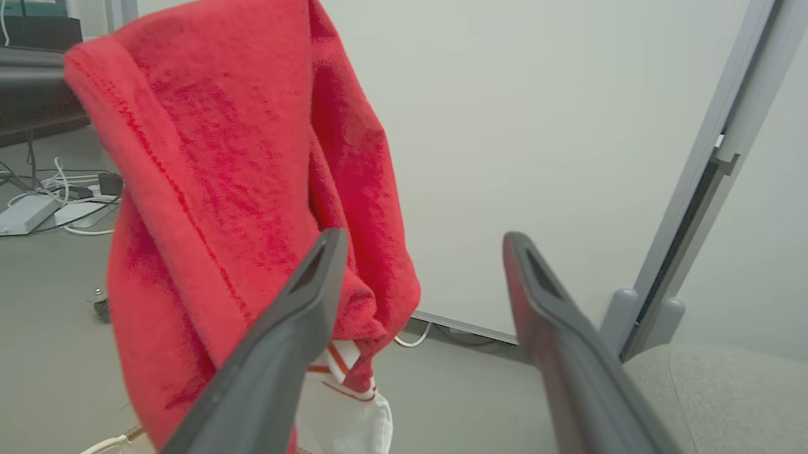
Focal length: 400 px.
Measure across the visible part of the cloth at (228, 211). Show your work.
True span ≈ 10.8 cm
Edge pixels: (112, 239), (393, 173)
Span in the image = √((393 - 112)² + (239 - 173)²) = 289 px
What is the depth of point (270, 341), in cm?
7.2
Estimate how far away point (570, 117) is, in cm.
60.2
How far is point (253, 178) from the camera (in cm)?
13.3
